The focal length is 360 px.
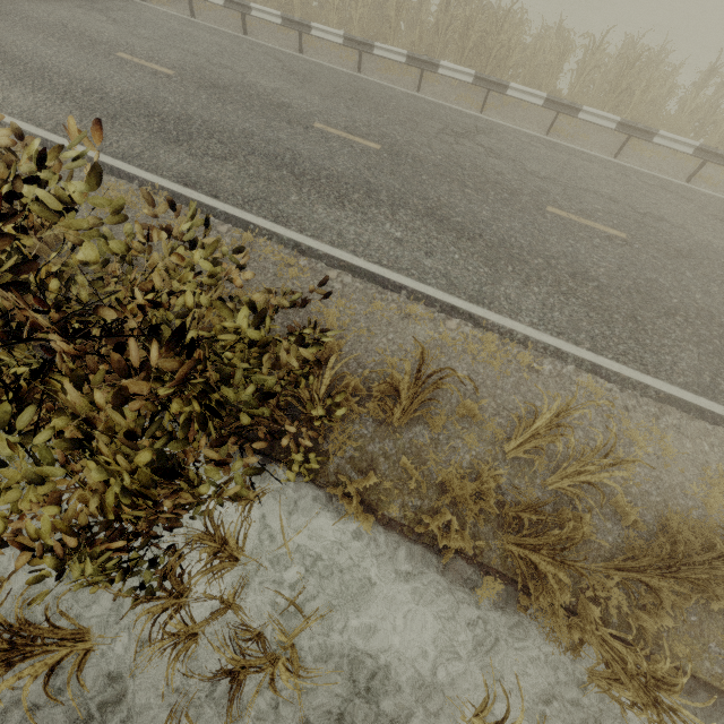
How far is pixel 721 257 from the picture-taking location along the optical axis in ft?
25.8

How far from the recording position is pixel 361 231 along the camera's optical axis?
709cm

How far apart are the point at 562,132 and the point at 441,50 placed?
16.2 feet

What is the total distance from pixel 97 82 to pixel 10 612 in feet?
35.9

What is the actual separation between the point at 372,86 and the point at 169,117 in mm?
5729

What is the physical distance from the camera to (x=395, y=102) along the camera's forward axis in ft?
33.1

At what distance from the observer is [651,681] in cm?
337

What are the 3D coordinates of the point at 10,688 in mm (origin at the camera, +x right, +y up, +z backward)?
(-3191, -2965, -3289)

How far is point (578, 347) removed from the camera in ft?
20.4

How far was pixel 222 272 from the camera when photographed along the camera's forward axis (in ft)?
13.2

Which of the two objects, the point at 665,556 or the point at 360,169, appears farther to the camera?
the point at 360,169

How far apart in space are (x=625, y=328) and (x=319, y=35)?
37.7 ft

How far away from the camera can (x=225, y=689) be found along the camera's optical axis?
3877 mm

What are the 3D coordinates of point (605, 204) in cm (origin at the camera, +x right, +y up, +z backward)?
(571, 370, -848)

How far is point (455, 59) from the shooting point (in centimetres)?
1116

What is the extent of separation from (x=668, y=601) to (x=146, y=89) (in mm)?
13670

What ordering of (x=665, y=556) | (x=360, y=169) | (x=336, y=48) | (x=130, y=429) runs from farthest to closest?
(x=336, y=48) → (x=360, y=169) → (x=665, y=556) → (x=130, y=429)

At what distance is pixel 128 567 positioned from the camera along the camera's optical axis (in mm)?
3305

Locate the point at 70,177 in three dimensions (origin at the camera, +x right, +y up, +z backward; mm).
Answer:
(-2103, 1335, -2613)

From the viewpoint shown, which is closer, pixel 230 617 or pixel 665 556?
pixel 665 556

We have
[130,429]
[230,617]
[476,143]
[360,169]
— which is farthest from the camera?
[476,143]

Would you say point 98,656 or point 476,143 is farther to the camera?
point 476,143

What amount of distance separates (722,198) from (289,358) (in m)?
12.8
